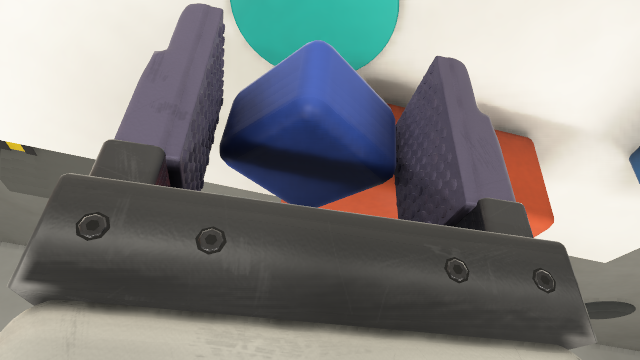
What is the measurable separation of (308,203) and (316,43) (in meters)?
0.054

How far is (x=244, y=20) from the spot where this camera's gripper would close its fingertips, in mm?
137

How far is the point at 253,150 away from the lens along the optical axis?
11.5cm

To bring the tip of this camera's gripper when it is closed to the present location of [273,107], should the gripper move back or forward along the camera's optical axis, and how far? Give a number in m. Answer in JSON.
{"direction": "back", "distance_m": 0.019}

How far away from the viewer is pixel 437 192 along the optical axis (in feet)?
0.337

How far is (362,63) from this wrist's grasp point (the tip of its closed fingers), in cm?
13.9

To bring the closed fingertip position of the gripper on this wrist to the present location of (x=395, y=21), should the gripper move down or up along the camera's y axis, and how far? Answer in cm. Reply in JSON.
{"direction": "up", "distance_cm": 6.1}

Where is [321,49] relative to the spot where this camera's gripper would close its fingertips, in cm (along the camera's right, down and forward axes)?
(0.0, -0.5, -1.5)

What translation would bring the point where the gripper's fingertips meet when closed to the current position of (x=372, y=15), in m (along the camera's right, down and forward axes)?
(0.031, -0.064, 0.100)

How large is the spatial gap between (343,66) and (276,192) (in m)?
0.047

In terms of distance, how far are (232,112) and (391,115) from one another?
0.174 ft

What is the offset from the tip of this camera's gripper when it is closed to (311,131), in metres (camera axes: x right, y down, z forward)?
(-0.002, 0.019, -0.022)

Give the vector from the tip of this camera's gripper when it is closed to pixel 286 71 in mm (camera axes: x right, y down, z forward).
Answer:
(-10, 1, -12)

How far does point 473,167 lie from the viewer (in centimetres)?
9.4

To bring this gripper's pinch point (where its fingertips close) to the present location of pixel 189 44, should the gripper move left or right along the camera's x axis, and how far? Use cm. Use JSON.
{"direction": "left", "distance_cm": 3.2}

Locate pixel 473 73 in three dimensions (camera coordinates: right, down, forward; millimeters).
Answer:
(103, -72, 261)

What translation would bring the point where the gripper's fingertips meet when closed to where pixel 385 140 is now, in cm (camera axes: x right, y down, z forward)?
(2.0, 2.0, -0.5)

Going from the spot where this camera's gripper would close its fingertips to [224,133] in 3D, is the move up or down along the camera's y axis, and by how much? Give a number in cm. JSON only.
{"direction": "down", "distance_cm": 1.8}

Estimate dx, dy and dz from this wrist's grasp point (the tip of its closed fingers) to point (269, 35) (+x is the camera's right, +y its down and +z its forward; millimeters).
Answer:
(-32, -59, 118)

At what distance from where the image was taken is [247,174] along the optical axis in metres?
0.126
